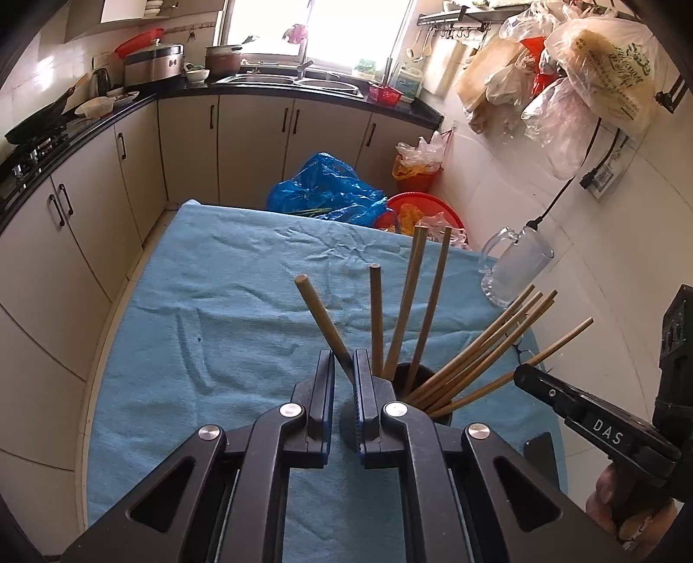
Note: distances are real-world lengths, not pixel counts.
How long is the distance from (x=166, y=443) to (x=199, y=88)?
4.451 ft

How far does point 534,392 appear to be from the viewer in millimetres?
143

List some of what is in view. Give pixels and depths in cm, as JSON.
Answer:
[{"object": "holder", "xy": [440, 416], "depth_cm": 20.3}, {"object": "blue plastic bag", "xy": [324, 186], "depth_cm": 76.4}]

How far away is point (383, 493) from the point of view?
0.747 ft

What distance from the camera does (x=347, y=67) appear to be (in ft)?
4.137

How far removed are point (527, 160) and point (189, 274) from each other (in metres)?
0.872

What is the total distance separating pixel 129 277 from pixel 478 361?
4.793 ft

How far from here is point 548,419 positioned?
324 mm

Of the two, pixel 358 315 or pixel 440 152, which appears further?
pixel 440 152

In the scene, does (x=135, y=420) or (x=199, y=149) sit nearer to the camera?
(x=135, y=420)

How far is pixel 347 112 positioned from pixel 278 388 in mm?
1203

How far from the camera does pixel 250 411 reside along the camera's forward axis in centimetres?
25.2

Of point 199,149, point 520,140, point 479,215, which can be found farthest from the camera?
point 199,149

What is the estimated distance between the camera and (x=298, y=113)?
1.027 meters

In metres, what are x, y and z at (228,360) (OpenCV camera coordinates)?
(-0.134, 0.083, 0.280)

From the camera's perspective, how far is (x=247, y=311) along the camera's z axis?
12.86 inches

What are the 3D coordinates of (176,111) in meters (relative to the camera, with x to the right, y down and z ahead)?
(-0.824, -0.869, 0.896)

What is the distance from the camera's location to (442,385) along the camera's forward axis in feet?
0.669
